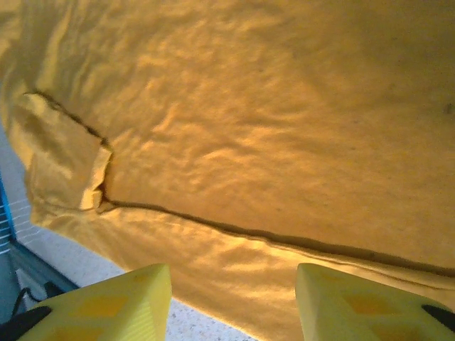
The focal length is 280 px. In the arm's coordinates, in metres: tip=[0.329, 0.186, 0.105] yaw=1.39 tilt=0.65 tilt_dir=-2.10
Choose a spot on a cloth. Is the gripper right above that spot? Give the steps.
Cloth: pixel (270, 106)
Going straight down, the gripper lands at: (323, 198)
Gap right in the picture ≈ -0.036 m
Gap up in the picture ≈ 0.053 m
Picture right, in the arm's axes = (cos(yaw), sin(yaw)) = (cos(1.39), sin(1.39)) = (0.180, 0.984)
Picture up, in the arm's axes = (-sin(yaw), cos(yaw)) = (-0.984, 0.180)
Move = gap right × picture right + gap up × picture up = -0.036 × (0.180, 0.984) + 0.053 × (-0.984, 0.180) = (-0.059, -0.026) m
Target = tip + move = (0.329, 0.186) + (-0.059, -0.026) = (0.270, 0.160) m
Distance to move = √((-0.059)² + (-0.026)²) = 0.064 m
Lined up (within 0.02 m)? 0.064 ≥ 0.02, so no
